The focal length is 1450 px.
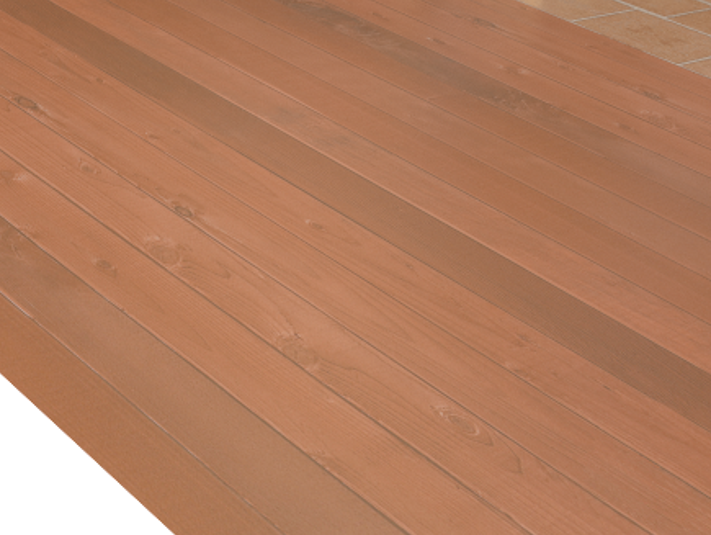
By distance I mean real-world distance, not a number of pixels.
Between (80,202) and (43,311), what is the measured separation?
565 millimetres

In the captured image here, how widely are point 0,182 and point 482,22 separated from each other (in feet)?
7.57

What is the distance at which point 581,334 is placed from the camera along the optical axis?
335 centimetres

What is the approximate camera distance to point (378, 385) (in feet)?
10.0

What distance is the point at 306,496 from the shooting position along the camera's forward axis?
2679mm

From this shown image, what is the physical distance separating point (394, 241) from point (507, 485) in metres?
1.02

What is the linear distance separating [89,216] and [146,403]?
84cm

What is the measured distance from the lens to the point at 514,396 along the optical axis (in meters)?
3.07

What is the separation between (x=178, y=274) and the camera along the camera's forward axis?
133 inches

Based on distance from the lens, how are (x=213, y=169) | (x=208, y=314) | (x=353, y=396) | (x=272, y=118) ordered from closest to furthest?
(x=353, y=396) → (x=208, y=314) → (x=213, y=169) → (x=272, y=118)

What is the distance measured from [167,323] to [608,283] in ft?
3.68

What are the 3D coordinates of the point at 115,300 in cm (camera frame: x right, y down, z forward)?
(-54, 7, 324)

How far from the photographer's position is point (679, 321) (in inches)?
136

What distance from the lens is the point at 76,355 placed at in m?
3.01

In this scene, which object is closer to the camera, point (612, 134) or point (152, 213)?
point (152, 213)

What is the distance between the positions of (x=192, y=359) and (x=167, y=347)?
7 centimetres

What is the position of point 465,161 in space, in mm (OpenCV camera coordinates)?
(317, -308, 4184)

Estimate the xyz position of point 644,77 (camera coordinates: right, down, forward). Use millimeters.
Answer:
(1012, -664, 5048)

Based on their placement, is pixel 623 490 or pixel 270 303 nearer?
pixel 623 490

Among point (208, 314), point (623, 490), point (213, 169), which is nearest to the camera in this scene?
point (623, 490)

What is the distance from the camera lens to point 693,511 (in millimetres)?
2780

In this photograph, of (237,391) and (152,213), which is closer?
(237,391)

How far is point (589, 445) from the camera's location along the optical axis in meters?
2.94
